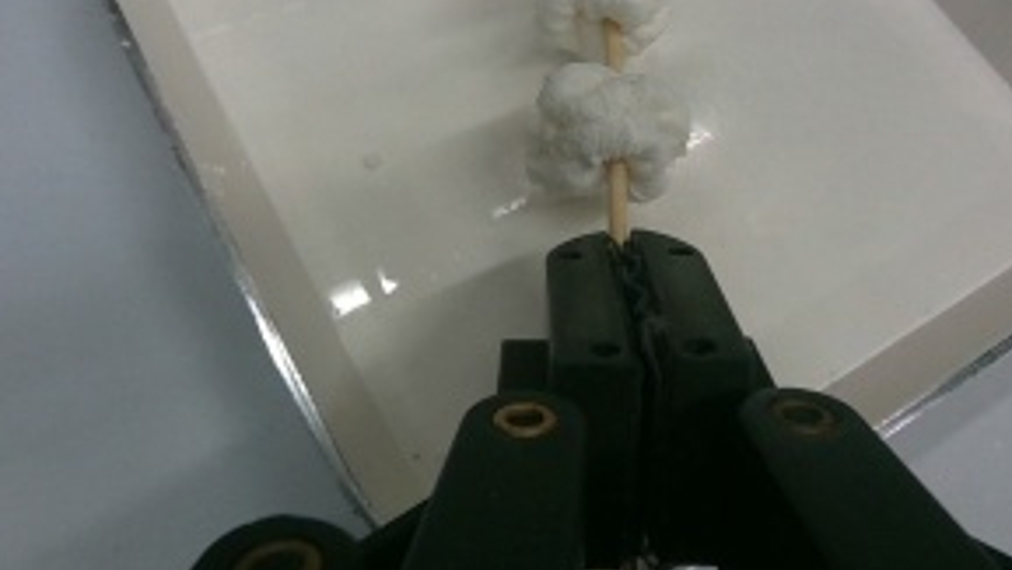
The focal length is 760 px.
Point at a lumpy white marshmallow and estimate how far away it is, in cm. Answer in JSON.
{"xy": [614, 117], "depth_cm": 9.3}
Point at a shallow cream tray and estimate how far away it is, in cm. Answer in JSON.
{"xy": [929, 176], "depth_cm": 13.9}
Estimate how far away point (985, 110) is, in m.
0.146
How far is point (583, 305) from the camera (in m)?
0.086
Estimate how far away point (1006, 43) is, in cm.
14.6
